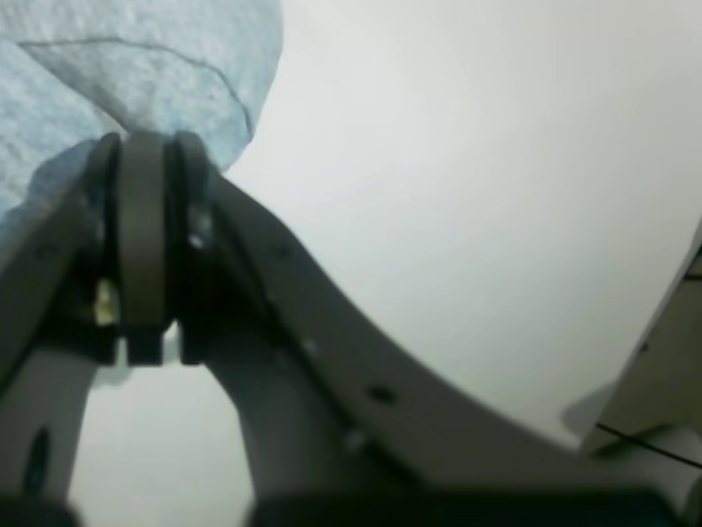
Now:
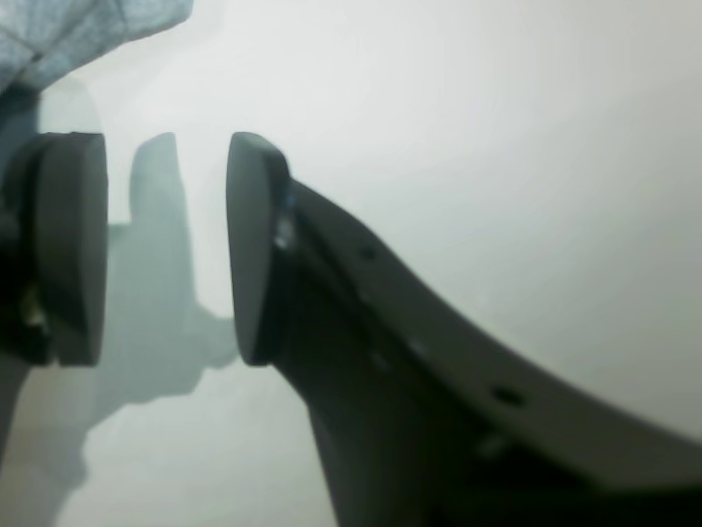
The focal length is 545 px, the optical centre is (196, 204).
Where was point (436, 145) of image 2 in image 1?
[323, 194]
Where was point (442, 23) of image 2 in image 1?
[319, 108]
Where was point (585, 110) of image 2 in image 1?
[431, 167]
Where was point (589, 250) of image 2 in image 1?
[449, 273]
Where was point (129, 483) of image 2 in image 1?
[94, 479]
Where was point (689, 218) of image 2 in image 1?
[523, 247]
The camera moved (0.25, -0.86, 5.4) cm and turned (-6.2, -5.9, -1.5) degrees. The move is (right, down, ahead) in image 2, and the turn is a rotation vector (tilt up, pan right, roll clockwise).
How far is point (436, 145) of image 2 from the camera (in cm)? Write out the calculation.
Same point in image 1: (323, 194)
Lens distortion: small
Without the rotation = (323, 194) rotated by (6.2, 5.9, 1.5) degrees = (386, 138)
Disparity in x = 386 − 436 = -50 px
Pixels from centre = 386 − 196 = 190 px
Depth = (focal length × move right − pixels from centre × move ahead) ÷ disparity = (545 × 0.25 − 190 × 5.4) ÷ (-50) = (136.25 − 1026) ÷ (-50) = -889.75 ÷ (-50) = 17.8 cm
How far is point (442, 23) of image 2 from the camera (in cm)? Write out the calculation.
Same point in image 1: (319, 108)
Lens distortion: small
Without the rotation = (319, 108) rotated by (6.2, 5.9, 1.5) degrees = (387, 46)
Disparity in x = 387 − 442 = -55 px
Pixels from centre = 387 − 196 = 191 px
Depth = (focal length × move right − pixels from centre × move ahead) ÷ disparity = (545 × 0.25 − 191 × 5.4) ÷ (-55) = (136.25 − 1031.4) ÷ (-55) = -895.15 ÷ (-55) = 16.3 cm
